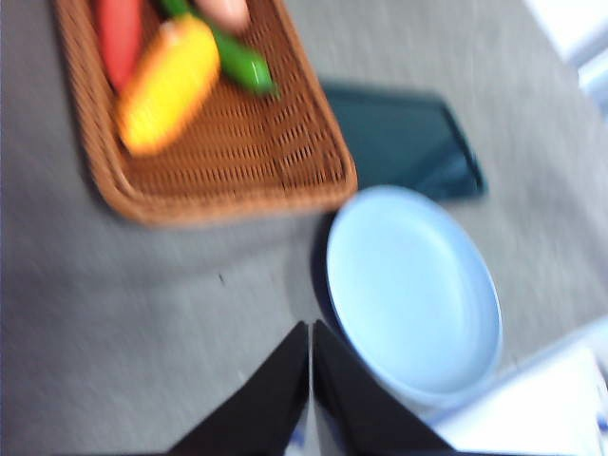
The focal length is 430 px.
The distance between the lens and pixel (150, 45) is 37.6 centimetres.
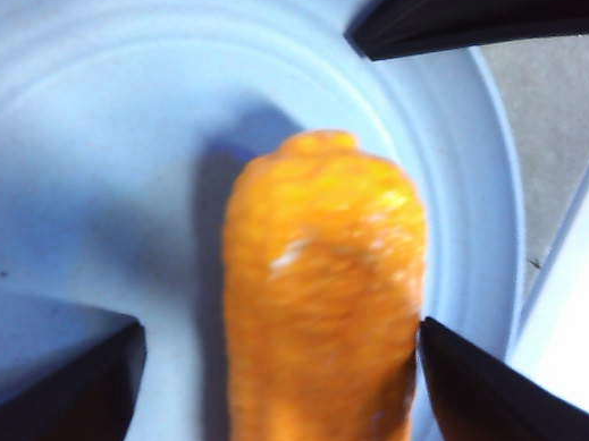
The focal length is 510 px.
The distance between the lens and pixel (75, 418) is 8.9 centimetres.
